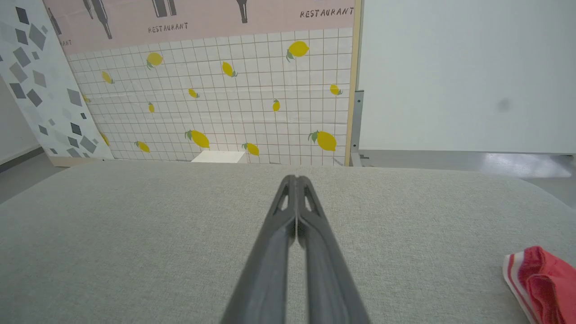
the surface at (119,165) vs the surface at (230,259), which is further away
surface at (119,165)

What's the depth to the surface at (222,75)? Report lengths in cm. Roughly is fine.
88

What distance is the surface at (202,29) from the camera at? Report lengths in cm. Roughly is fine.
81

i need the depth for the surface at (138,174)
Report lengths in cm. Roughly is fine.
47

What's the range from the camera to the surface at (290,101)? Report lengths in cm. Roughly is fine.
89

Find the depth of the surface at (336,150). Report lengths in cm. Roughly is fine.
95

